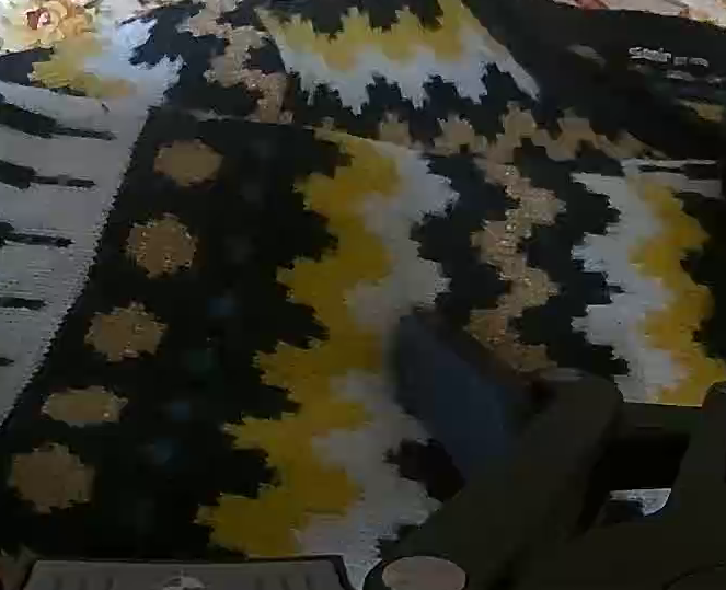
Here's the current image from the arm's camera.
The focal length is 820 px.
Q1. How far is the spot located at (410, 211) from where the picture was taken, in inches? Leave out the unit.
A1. 6.2

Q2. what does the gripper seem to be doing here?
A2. possibly handling or folding the patterned fabric

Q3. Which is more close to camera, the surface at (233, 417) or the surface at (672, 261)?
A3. surface at (233, 417)

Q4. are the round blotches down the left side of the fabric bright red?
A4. no, they're tan

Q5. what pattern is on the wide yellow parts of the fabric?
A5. jagged, stepped zigzag bands

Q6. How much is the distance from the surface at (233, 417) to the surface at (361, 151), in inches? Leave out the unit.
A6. 2.4

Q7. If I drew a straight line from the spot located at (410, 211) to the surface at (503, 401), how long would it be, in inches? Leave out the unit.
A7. 2.2

